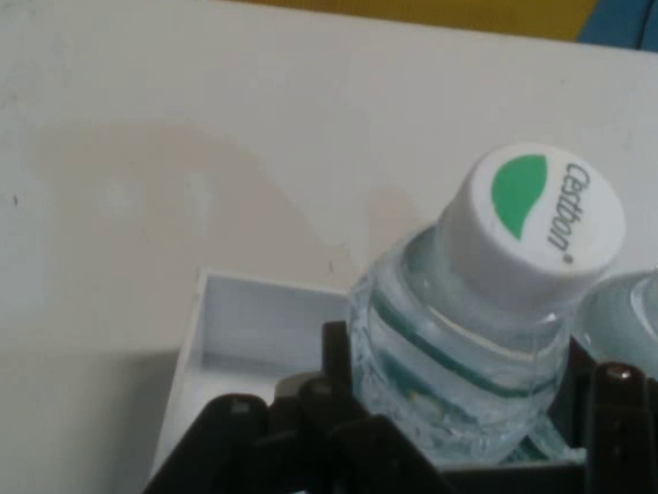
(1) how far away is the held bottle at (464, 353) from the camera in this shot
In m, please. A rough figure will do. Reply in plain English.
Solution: The held bottle at (464, 353) has a depth from the camera of 0.15 m.
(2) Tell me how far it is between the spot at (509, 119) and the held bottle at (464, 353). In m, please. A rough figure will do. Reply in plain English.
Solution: Measured point to point, the spot at (509, 119) and the held bottle at (464, 353) are 0.37 m apart.
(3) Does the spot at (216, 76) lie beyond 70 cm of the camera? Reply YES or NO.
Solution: NO.
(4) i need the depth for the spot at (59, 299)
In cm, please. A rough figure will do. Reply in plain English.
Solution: The distance between the lens and the spot at (59, 299) is 36 cm.
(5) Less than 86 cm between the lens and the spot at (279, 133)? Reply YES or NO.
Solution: YES.
